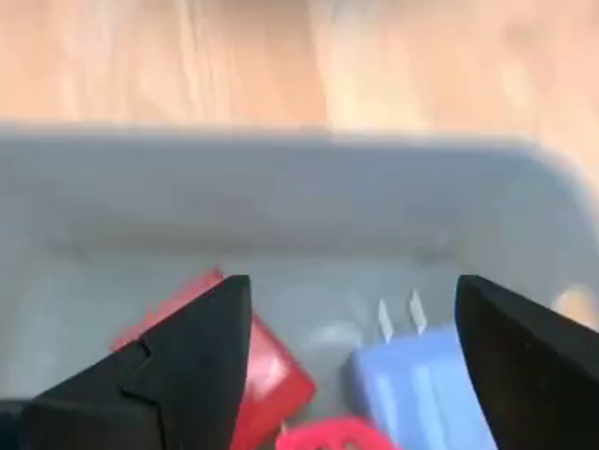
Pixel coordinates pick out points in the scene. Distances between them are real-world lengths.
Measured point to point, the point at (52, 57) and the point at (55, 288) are twelve centimetres apart.
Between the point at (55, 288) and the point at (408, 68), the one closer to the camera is the point at (55, 288).
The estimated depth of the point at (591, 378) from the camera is six centimetres.
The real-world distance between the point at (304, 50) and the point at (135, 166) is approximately fourteen centimetres.
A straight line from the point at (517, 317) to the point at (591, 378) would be two centimetres long.
